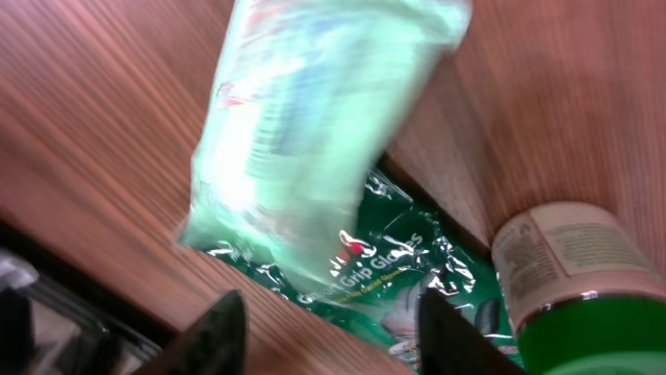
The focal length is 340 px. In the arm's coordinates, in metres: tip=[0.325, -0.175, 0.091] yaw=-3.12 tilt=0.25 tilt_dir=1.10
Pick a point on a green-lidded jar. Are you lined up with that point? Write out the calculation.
Green-lidded jar: at (584, 285)
Going straight down, the gripper lands at: (354, 148)
Error right in the picture: about 0.100 m
Error up in the picture: about -0.031 m
Picture right, in the arm's axes = (cos(yaw), sin(yaw)) = (cos(-3.12), sin(-3.12)) = (-1.000, -0.022)
Picture up, in the arm's axes = (-sin(yaw), cos(yaw)) = (0.022, -1.000)
Move = error right * picture right + error up * picture up = 0.100 * (-1.000, -0.022) + (-0.031) * (0.022, -1.000) = (-0.101, 0.029) m
Target = tip + move = (0.325, -0.175) + (-0.101, 0.029) = (0.224, -0.146) m
Distance to move = sqrt((-0.101)^2 + 0.029^2) = 0.105 m
Lined up (within 0.02 m)? 0.105 >= 0.02, so no
